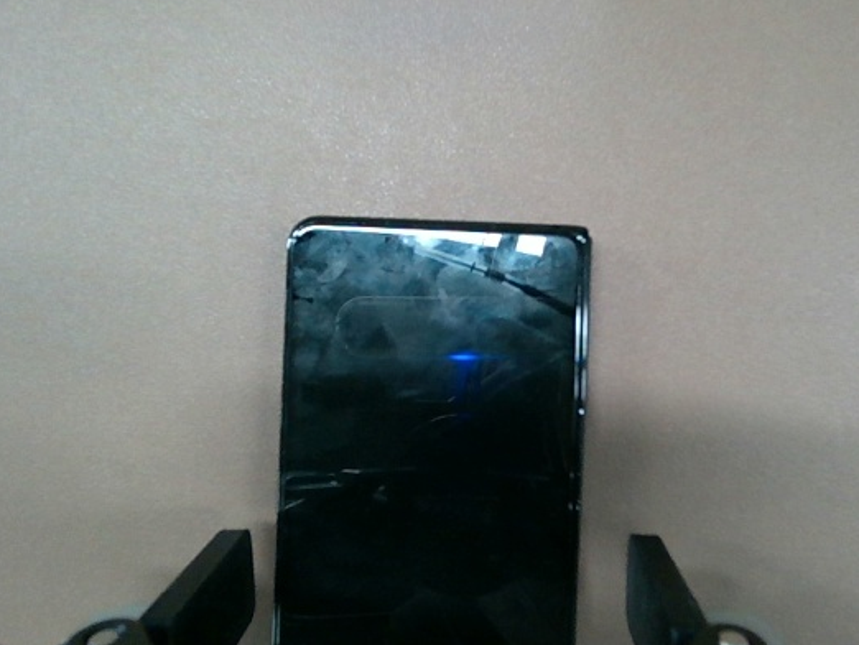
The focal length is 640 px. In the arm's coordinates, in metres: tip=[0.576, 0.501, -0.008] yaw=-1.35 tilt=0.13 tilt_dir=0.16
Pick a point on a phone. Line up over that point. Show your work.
Phone: at (431, 464)
Going straight down, the gripper lands at: (445, 550)
Gap right in the picture ≈ -0.003 m
Gap up in the picture ≈ 0.024 m
Picture right, in the arm's axes = (cos(yaw), sin(yaw)) = (cos(-1.35), sin(-1.35)) = (0.219, -0.976)
Picture up, in the arm's axes = (-sin(yaw), cos(yaw)) = (0.976, 0.219)
Move = gap right × picture right + gap up × picture up = -0.003 × (0.219, -0.976) + 0.024 × (0.976, 0.219) = (0.023, 0.008) m
New position = tip + move = (0.576, 0.501) + (0.023, 0.008) = (0.599, 0.509) m
Length of the move = √(0.023² + 0.008²) = 0.024 m
Lined up to begin with (within 0.02 m)? 0.024 ≥ 0.02, so no
